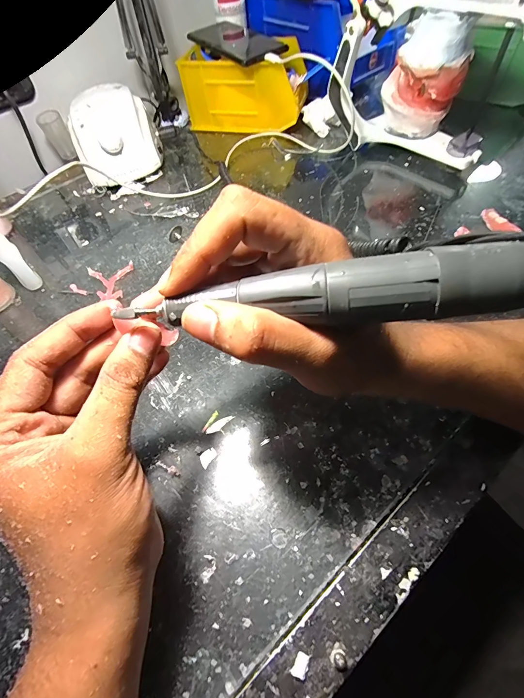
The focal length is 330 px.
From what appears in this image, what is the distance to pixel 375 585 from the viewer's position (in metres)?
0.194

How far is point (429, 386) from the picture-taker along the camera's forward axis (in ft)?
0.614

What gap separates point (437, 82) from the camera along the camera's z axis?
0.358 metres

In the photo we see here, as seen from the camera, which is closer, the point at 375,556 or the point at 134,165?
the point at 375,556

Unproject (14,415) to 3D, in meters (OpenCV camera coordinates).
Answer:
(-0.109, 0.029, 0.145)

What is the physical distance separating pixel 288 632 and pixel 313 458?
9.8 cm

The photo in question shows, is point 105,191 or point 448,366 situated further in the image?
point 105,191

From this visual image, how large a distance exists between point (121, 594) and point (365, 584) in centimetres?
13.8

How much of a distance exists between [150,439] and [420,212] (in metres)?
0.371

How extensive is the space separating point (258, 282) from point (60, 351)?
10.2cm

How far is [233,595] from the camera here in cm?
19.5

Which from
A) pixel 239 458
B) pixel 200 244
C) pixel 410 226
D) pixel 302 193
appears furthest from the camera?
pixel 302 193

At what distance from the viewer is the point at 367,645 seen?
0.591 feet

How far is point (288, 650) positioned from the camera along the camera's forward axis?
0.181 meters

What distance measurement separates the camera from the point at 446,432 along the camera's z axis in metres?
0.239

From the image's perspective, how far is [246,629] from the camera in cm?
18.6

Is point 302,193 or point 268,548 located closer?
point 268,548

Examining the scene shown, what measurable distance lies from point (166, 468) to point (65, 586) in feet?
0.354

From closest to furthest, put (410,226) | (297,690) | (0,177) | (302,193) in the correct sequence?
(297,690) → (410,226) → (302,193) → (0,177)

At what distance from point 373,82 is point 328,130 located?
0.694ft

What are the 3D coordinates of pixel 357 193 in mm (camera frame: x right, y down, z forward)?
(117, -191, 406)

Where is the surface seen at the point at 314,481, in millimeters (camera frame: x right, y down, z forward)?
(36, 92, 228)

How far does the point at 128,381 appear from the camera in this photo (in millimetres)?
153
